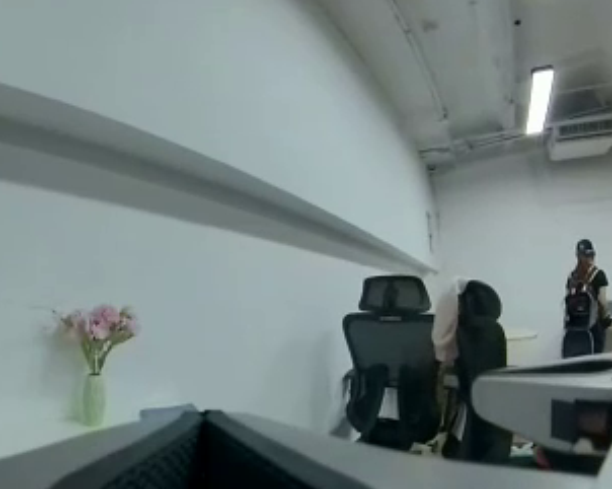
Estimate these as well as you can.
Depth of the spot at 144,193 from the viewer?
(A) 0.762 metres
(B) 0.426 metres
A
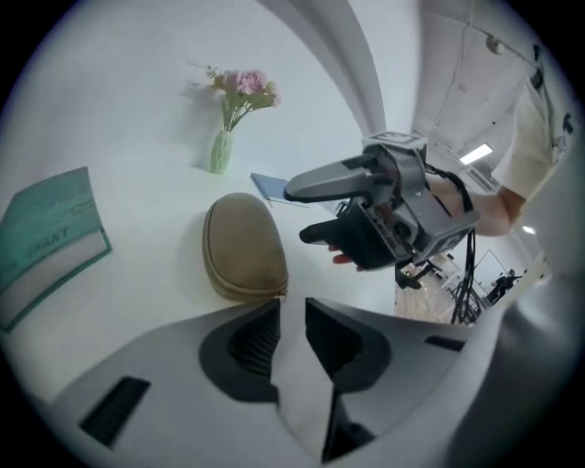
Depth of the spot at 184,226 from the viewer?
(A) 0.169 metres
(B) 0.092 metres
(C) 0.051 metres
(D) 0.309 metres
A
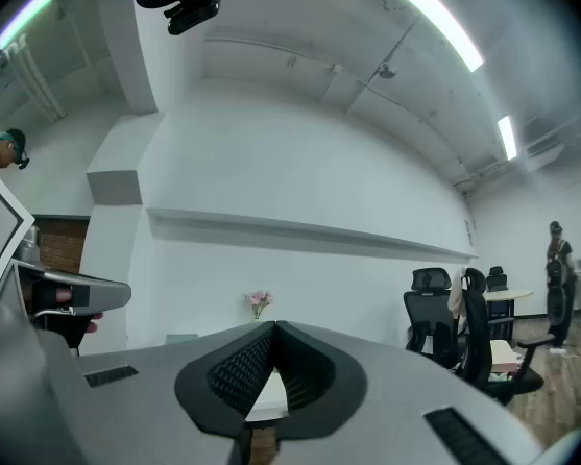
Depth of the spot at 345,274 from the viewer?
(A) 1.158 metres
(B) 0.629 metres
A
